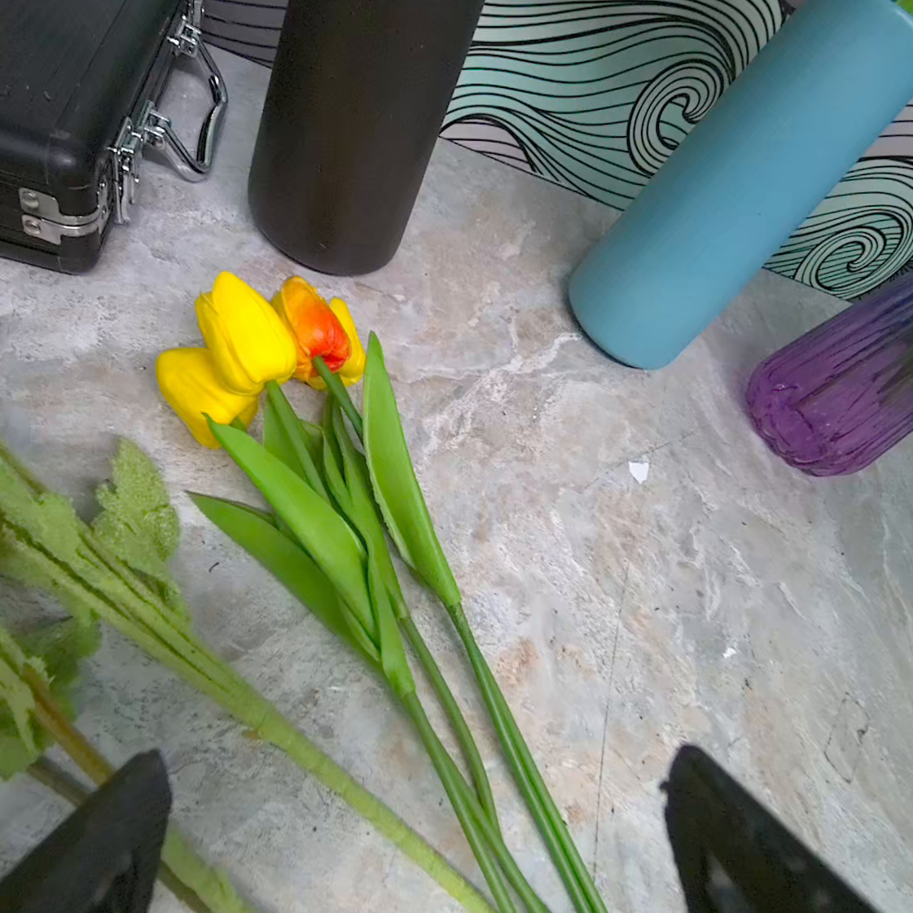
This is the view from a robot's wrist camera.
Printing this photo line by line beginning at the top, would the yellow bloom located at (250, 341) start printing later than the blue vase located at (842, 67)? Answer: Yes
If the yellow bloom located at (250, 341) and the purple vase located at (842, 392) got mixed up and traded places, where would the yellow bloom located at (250, 341) sit relative to the purple vase located at (842, 392) afterward, left or right? Answer: Right
If the yellow bloom located at (250, 341) stays put and the purple vase located at (842, 392) is nudged so they touch, which way is the purple vase located at (842, 392) nudged, right or left, as the camera sees it? Answer: Left
A rangefinder aimed at the purple vase located at (842, 392) accidentally measured the yellow bloom located at (250, 341) instead. Is the resulting reading for the purple vase located at (842, 392) too high or too low? Answer: Too low
